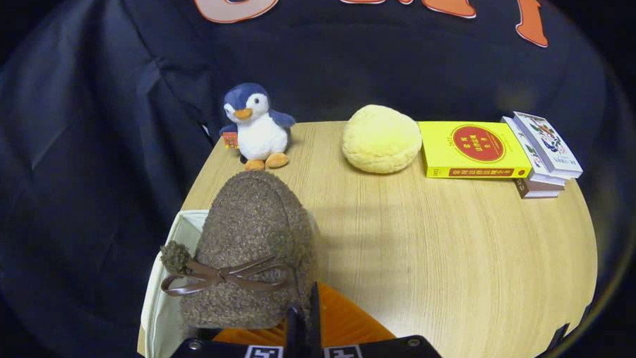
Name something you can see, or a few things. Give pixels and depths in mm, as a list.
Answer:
- brown fleece shoe (249, 246): 121 mm
- white storage box (162, 295): 198 mm
- wooden table (447, 246): 351 mm

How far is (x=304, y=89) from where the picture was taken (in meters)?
0.67

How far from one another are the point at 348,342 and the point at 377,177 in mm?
435

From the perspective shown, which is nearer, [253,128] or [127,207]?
[253,128]

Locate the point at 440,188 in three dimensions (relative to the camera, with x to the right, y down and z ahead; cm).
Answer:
(25.6, 1.9, 43.9)

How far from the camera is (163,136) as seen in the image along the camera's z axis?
0.74m

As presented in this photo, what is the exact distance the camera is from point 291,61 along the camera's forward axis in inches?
23.31

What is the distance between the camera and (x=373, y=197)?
17.73 inches

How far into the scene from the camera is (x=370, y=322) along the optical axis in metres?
0.09

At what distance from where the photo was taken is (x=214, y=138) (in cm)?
90.0

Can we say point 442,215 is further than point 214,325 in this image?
Yes

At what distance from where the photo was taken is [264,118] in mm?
479

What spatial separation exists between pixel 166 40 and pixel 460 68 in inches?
36.89

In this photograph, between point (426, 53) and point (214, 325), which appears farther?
point (426, 53)

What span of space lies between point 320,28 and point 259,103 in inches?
12.06

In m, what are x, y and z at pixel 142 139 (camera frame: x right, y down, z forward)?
(-0.657, -0.184, 0.680)

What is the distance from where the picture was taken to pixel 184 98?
0.74m

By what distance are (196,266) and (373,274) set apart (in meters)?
0.31
